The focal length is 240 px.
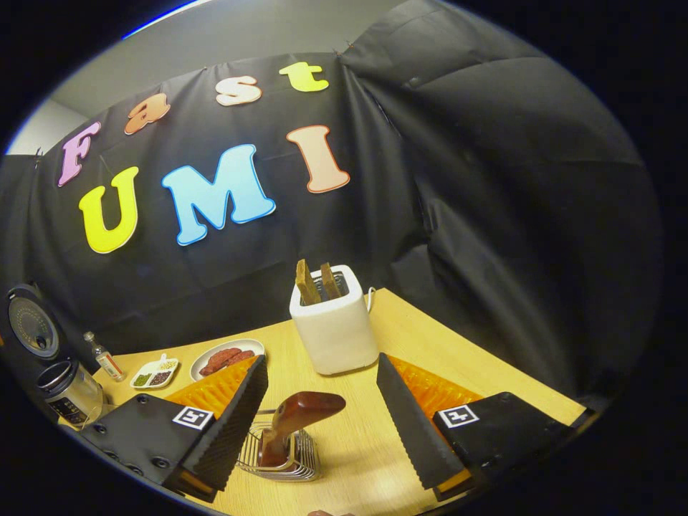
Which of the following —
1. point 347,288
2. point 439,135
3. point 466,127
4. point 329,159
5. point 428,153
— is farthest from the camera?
point 329,159

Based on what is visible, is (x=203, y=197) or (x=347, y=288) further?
(x=203, y=197)

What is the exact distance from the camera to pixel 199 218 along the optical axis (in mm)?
618

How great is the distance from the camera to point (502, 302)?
55.1 cm

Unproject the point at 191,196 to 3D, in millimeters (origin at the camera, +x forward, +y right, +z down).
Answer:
(597, -490, -236)

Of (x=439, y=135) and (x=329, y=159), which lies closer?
(x=439, y=135)

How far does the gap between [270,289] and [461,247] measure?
64.9 centimetres

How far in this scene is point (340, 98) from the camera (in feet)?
2.464

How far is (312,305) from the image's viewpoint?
1.135 feet

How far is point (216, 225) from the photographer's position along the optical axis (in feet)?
2.090

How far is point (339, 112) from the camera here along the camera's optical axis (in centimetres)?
75.5

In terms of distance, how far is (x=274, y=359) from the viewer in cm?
46.1

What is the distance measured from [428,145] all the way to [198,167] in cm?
78.1

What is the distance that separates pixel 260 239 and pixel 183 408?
68.6cm

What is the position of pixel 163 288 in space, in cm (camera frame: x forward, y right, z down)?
(58.1, -59.9, 11.3)

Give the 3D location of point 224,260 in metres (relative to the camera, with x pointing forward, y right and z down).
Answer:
(0.657, -0.380, 0.007)

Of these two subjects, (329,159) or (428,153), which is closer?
(428,153)

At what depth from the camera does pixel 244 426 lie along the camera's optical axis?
2.95 inches

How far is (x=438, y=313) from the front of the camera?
2.681 feet

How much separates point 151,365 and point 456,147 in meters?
1.206

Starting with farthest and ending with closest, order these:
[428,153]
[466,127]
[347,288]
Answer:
[428,153]
[466,127]
[347,288]

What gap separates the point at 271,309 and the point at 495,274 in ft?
2.410

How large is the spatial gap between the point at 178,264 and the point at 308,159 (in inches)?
23.70
